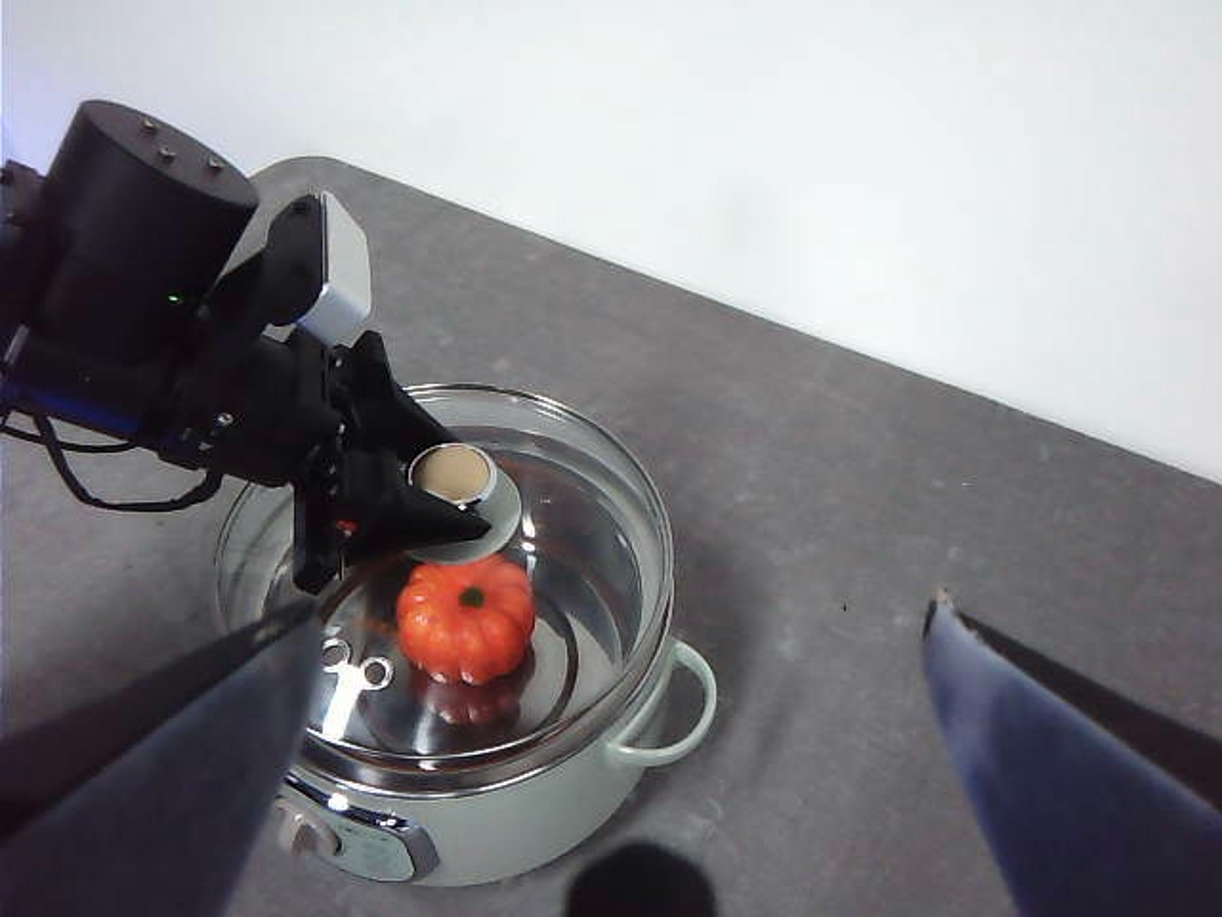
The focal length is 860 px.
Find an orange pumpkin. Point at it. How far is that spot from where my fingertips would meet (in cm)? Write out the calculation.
Where the fingertips would meet: pixel (625, 621), depth: about 13.4 cm
Orange pumpkin: pixel (463, 616), depth: about 48.3 cm
Forward = object depth - fingertip depth = 48.3 - 13.4 = 34.9 cm
Right of the fingertips: about -9.1 cm
Down from the fingertips: about 6.4 cm
Distance = sqrt(forward^2 + right^2 + down^2) = sqrt(34.9^2 + (-9.1)^2 + 6.4^2) = 36.6 cm
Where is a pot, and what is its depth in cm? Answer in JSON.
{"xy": [575, 805], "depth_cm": 43.8}
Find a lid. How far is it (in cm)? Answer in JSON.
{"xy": [594, 518], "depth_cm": 53.2}
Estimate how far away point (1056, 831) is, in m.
0.098
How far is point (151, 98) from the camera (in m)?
1.074
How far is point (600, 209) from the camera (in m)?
0.887
